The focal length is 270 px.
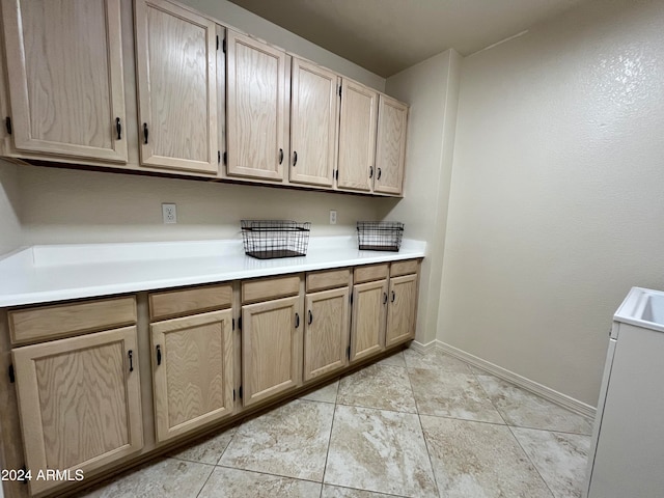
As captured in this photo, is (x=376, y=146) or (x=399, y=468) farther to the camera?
(x=376, y=146)

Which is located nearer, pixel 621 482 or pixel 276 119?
pixel 621 482

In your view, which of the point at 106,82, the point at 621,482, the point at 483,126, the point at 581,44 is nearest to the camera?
the point at 621,482

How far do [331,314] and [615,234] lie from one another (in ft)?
5.63

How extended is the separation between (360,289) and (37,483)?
66.0 inches

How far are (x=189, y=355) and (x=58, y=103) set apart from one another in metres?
1.16

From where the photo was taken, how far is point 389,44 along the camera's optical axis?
2027 millimetres

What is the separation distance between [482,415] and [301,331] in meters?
1.22

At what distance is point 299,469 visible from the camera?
1.26 meters

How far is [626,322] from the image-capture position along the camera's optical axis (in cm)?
92

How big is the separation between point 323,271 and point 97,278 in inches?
42.4

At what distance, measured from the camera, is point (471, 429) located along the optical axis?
1.54 m

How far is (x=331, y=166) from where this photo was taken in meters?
1.92

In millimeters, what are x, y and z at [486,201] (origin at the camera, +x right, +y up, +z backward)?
(1187, 364, -2084)

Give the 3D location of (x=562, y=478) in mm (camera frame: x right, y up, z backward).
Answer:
(1076, -1071, -1261)

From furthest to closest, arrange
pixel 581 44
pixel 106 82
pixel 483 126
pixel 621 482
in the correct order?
pixel 483 126 → pixel 581 44 → pixel 106 82 → pixel 621 482

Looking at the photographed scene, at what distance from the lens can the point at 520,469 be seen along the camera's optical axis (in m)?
1.30

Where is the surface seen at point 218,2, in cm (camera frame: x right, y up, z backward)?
(-69, 150, -164)

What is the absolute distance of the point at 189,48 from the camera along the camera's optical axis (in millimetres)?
1305

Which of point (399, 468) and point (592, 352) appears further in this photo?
point (592, 352)

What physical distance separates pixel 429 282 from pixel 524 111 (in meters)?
1.40

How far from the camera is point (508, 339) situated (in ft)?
6.61

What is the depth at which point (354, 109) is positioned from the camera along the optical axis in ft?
6.50
